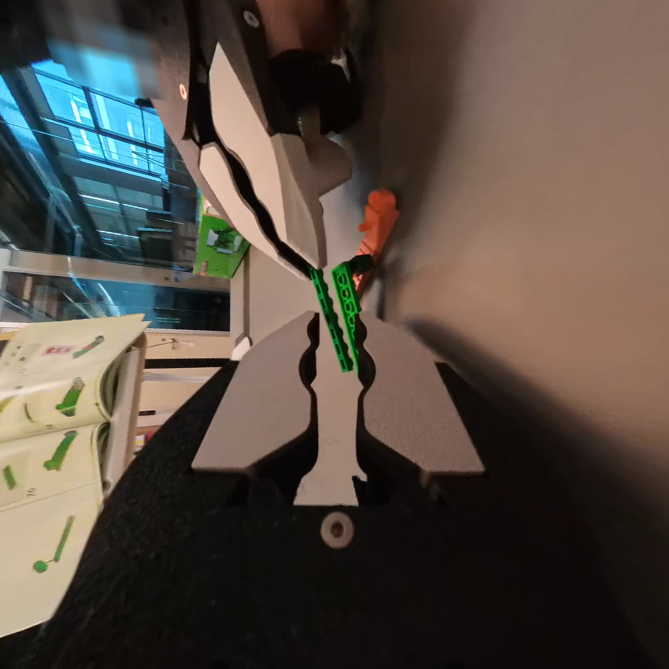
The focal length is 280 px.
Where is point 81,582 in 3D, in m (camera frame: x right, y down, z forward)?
(-0.042, 0.041, 0.046)

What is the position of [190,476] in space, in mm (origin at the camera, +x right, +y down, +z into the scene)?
(-32, 31, 61)

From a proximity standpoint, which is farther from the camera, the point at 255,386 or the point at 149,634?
the point at 255,386

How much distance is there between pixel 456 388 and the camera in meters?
0.09

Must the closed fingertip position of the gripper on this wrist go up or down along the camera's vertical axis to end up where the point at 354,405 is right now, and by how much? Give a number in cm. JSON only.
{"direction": "down", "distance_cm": 5.4}

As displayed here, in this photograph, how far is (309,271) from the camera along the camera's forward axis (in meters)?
0.15

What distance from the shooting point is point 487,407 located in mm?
78

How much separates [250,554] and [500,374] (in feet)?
0.30

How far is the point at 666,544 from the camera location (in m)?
0.06

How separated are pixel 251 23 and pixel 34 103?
19.755ft

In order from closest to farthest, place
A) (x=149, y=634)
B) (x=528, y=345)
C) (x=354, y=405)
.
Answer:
(x=149, y=634) < (x=528, y=345) < (x=354, y=405)

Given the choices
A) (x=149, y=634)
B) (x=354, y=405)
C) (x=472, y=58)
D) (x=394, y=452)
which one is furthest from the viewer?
(x=354, y=405)

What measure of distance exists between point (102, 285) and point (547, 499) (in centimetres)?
461.8

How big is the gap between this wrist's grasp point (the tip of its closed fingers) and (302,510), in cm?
10.1

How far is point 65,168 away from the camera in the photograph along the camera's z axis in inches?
166.29

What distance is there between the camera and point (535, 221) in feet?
0.29

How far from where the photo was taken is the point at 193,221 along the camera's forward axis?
378.6cm

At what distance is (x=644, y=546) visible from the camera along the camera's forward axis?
6.6 cm

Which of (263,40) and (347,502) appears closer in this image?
(263,40)

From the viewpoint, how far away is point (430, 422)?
0.243 feet

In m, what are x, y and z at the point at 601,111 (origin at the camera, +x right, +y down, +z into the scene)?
(0.072, -0.061, 0.076)

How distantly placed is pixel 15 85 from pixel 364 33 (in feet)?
18.93

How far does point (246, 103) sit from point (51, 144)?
610.7cm

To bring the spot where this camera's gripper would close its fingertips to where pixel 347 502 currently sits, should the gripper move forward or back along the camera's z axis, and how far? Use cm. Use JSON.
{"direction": "forward", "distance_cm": 3.6}

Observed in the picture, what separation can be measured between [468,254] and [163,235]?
16.931ft

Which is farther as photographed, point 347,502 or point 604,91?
point 347,502

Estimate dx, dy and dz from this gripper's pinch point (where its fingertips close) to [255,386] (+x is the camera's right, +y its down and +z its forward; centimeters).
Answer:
(-2.4, 2.5, -5.9)
